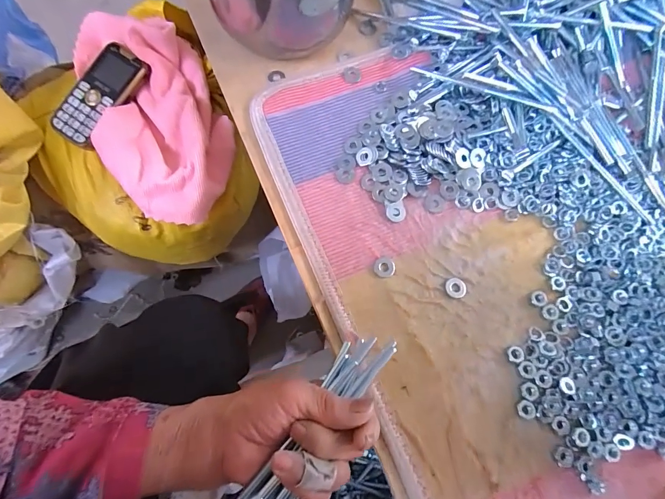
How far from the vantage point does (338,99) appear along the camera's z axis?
0.384 meters

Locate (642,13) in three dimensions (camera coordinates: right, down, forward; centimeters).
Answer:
(35.5, -27.0, 41.5)

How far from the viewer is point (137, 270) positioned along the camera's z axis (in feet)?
1.858

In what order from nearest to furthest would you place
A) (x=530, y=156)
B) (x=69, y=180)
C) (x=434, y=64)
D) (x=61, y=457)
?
(x=61, y=457)
(x=530, y=156)
(x=434, y=64)
(x=69, y=180)

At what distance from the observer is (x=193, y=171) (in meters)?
0.399

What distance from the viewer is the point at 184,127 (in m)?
0.414

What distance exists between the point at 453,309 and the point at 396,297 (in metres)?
0.051

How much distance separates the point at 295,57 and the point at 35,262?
0.458 m

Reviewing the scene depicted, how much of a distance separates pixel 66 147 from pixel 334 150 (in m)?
0.337

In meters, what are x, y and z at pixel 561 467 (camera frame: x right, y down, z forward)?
(0.175, 0.166, 0.276)

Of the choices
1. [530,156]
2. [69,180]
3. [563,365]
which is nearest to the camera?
[563,365]

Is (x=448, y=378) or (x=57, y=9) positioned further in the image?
(x=57, y=9)

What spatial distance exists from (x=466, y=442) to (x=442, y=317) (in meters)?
0.097

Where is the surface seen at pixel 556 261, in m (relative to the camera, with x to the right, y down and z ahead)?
(0.205, 0.011, 0.331)

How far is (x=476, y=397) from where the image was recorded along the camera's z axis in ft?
0.961

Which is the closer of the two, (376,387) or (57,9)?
(376,387)

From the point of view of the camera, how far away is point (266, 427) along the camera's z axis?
24.7 cm

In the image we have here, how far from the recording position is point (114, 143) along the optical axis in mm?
415

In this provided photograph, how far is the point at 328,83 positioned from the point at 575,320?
0.330 m

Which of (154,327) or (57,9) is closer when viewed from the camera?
(154,327)

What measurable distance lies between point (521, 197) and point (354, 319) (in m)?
0.200

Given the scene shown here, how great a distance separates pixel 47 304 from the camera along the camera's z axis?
1.685 feet

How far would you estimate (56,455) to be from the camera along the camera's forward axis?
0.263 m
